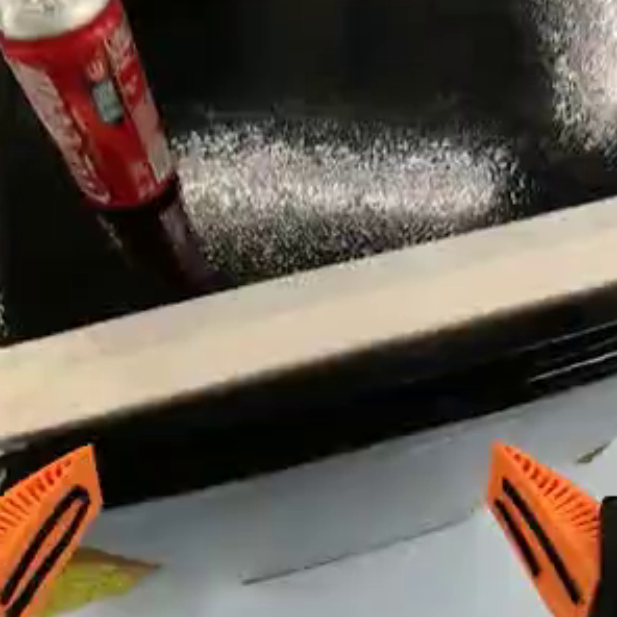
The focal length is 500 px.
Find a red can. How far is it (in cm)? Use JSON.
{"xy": [59, 21], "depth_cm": 21.3}
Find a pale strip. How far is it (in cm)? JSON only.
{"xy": [217, 340], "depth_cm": 25.3}
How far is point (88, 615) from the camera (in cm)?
93.2
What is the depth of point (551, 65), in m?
0.344
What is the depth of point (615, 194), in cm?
28.7
